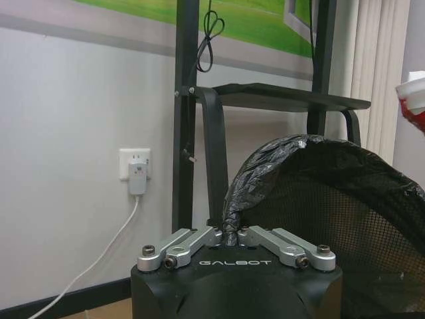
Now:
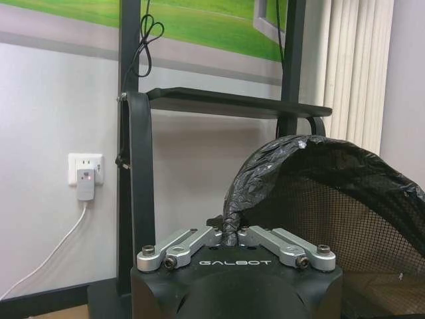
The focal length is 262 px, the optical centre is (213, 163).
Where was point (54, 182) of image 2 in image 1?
[106, 177]
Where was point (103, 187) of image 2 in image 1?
[151, 181]
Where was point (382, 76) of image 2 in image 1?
[399, 71]
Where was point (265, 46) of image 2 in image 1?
[293, 41]
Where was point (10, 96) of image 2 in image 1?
[66, 91]
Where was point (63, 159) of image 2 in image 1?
[115, 154]
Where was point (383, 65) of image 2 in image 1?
[400, 60]
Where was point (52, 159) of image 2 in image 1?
[105, 155]
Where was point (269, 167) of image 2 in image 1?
moved
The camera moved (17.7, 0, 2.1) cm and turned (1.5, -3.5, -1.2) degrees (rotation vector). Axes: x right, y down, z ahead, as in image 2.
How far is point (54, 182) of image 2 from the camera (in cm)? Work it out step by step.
In image 1: (106, 177)
Lens distortion: small
With the camera's turn undone = (106, 177) rotated by (-1.5, 3.5, 1.2) degrees = (124, 181)
Disparity in x = 124 - 54 = 70 px
Pixels from centre = 124 - 213 = -89 px
Depth = (focal length · move right - pixels from centre · move ahead) / disparity = (262 · 17.7 - (-89) · 2.1) / 70 = (4637.4 - (-186.9)) / 70 = 4824.3 / 70 = 68.9 cm
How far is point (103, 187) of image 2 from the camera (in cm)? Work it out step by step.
In image 1: (151, 181)
Lens distortion: small
With the camera's turn undone = (151, 181) rotated by (-1.5, 3.5, 1.2) degrees = (167, 187)
Disparity in x = 167 - 103 = 64 px
Pixels from centre = 167 - 213 = -46 px
Depth = (focal length · move right - pixels from centre · move ahead) / disparity = (262 · 17.7 - (-46) · 2.1) / 64 = (4637.4 - (-96.6)) / 64 = 4734 / 64 = 74.0 cm
